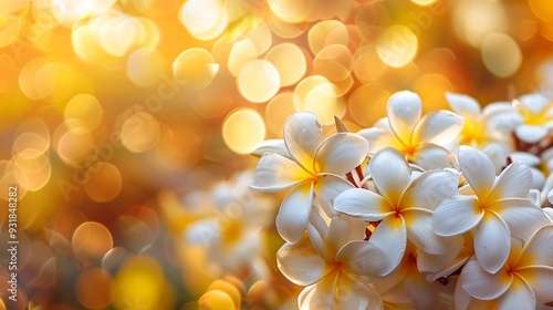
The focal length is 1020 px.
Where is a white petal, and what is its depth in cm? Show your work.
Position in the image: (294, 213)
Edges: (285, 239), (305, 183)
Span in the image = √((305 − 285)² + (239 − 183)²) = 59 px
Actual span ≈ 3.2 cm
Distance = focal length × actual span ÷ span in the image = 1020 × 3.2 ÷ 59 = 55.3 cm
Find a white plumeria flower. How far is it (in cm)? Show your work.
Position in the image: (308, 171)
Edges: (277, 228), (336, 133)
Span in the image = √((336 − 277)² + (228 − 133)²) = 112 px
Actual span ≈ 6.1 cm
Distance = focal length × actual span ÷ span in the image = 1020 × 6.1 ÷ 112 = 55.6 cm
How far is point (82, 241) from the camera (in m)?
0.790
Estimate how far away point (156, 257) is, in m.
0.797
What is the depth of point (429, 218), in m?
0.529
